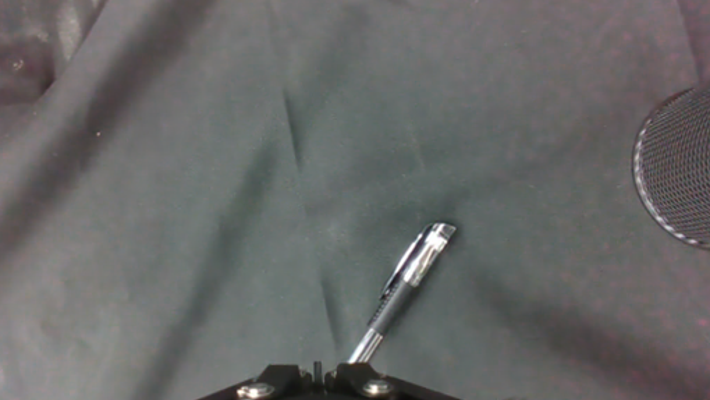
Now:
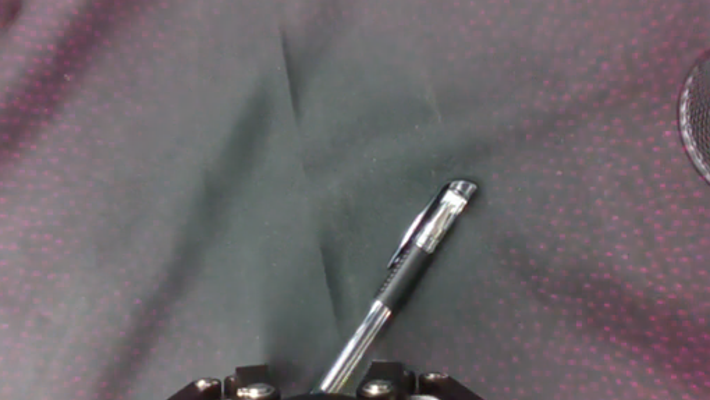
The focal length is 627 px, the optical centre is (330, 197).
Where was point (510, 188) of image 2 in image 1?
[484, 229]
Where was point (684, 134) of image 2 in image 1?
[637, 180]
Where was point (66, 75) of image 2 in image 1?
[96, 132]
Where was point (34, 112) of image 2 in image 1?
[69, 165]
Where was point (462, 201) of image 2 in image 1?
[443, 241]
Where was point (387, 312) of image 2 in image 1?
[379, 337]
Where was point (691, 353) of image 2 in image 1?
[638, 371]
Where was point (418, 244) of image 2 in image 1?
[405, 279]
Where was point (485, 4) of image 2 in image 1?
[463, 64]
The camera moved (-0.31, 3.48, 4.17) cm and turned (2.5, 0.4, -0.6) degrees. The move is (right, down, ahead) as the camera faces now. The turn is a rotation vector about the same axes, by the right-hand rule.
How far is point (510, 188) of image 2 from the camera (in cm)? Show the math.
Same point in image 1: (484, 229)
Lens distortion: small
Corrected for the turn = (484, 229) rotated by (-2.5, -0.4, 0.6) degrees = (479, 258)
Parallax in y = 258 - 188 = 70 px
Pixels from centre = 258 - 197 = 61 px
Depth = (focal length · move down - pixels from centre · move ahead) / parallax = (627 · 3.48 - 61 · 4.17) / 70 = (2181.96 - 254.37) / 70 = 1927.59 / 70 = 27.5 cm
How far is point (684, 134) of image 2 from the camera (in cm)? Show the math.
Same point in image 1: (637, 180)
Lens distortion: small
Corrected for the turn = (637, 180) rotated by (-2.5, -0.4, 0.6) degrees = (632, 211)
Parallax in y = 211 - 134 = 77 px
Pixels from centre = 211 - 197 = 14 px
Depth = (focal length · move down - pixels from centre · move ahead) / parallax = (627 · 3.48 - 14 · 4.17) / 77 = (2181.96 - 58.38) / 77 = 2123.58 / 77 = 27.6 cm
